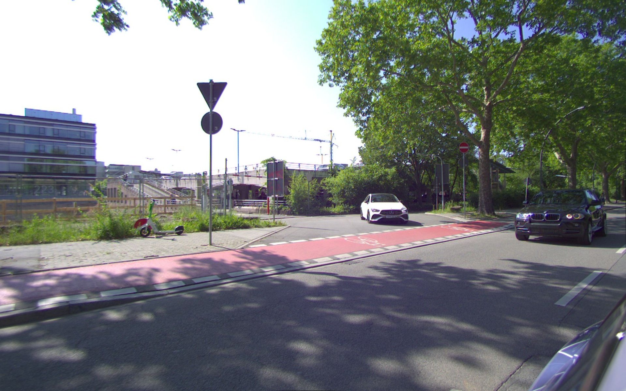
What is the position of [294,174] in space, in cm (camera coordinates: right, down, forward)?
(-133, -154, 2942)

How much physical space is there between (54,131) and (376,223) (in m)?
89.1

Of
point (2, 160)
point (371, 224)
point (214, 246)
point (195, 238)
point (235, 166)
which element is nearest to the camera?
point (214, 246)

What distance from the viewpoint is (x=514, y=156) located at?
4145 centimetres

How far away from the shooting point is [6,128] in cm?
6709

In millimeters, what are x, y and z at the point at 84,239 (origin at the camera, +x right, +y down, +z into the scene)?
(-6394, 1311, 9247)

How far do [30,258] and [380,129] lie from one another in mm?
21359

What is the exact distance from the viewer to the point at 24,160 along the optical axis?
68.8 meters

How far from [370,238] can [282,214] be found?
1403cm

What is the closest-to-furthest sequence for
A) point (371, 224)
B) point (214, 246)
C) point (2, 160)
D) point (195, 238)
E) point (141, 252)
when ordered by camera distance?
point (141, 252), point (214, 246), point (195, 238), point (371, 224), point (2, 160)

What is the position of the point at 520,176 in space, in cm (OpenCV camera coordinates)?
(3578, -253, 5461)

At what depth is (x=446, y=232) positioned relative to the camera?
1247 cm

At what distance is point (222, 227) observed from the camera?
39.5 ft

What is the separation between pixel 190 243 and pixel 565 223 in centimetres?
1096

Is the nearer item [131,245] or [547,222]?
[131,245]

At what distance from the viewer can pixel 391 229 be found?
12546 mm

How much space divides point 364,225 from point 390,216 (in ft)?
5.08

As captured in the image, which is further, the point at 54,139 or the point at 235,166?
the point at 54,139

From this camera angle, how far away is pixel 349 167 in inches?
1110

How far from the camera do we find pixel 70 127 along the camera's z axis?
241ft

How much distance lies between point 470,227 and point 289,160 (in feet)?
56.5

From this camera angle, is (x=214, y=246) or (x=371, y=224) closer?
(x=214, y=246)

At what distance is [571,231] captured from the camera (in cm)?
958
